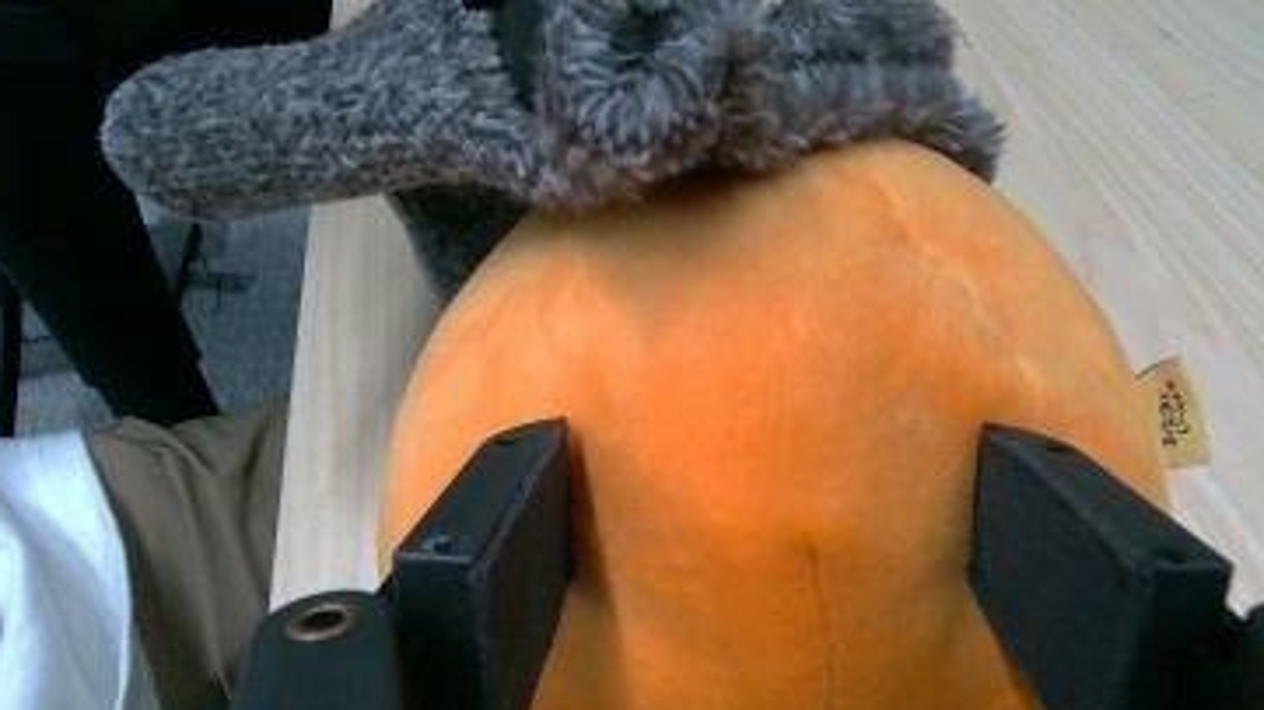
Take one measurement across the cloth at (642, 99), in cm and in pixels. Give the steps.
Real size ≈ 15.0 cm
Edge pixels: (105, 116), (963, 90)
Apparent size = √((963 - 105)² + (116 - 90)²) = 858 px
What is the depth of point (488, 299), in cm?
10.7
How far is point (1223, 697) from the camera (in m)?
0.063
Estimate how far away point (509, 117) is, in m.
0.106
